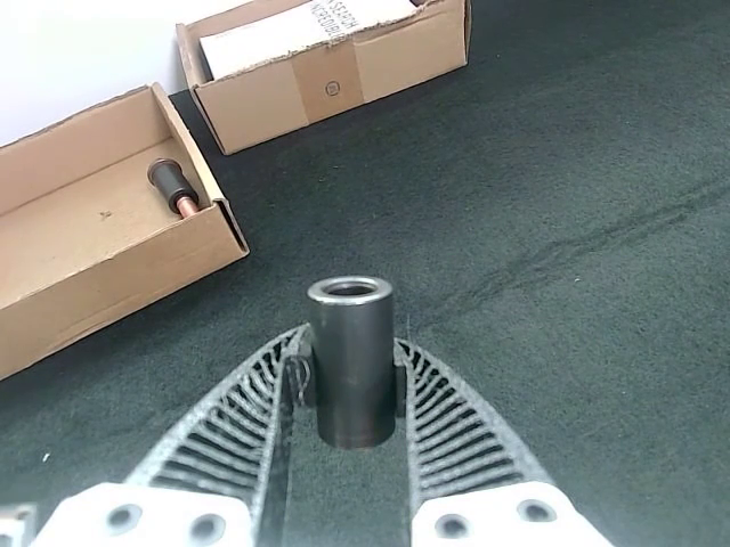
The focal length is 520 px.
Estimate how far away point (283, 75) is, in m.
0.332
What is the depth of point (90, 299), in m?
0.257
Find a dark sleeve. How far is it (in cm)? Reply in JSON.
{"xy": [353, 365], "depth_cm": 11.9}
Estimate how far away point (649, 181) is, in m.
0.269
